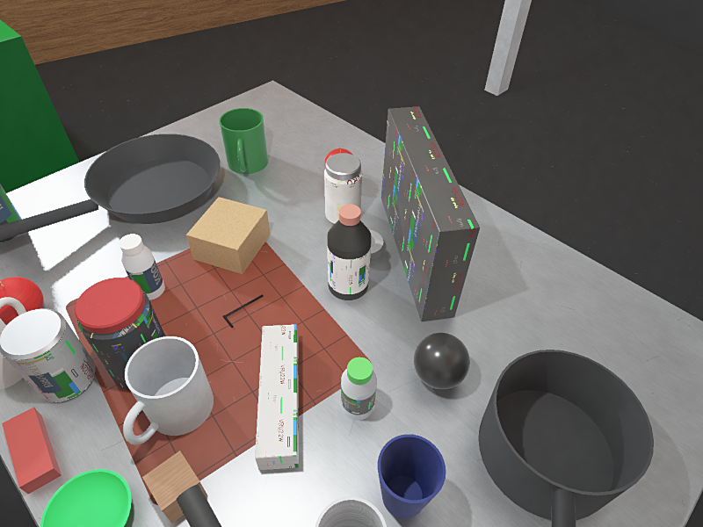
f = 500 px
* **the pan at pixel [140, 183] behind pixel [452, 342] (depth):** 31 cm
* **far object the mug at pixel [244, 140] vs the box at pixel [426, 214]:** the mug
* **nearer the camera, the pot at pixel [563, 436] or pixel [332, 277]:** the pot at pixel [563, 436]
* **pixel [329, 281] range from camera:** 77 cm
